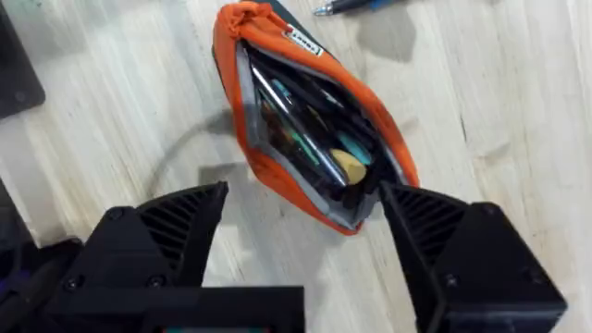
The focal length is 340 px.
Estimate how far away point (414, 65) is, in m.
0.342
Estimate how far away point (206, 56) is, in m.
0.322
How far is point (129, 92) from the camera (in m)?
0.320
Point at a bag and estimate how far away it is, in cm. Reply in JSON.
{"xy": [253, 32], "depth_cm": 24.4}
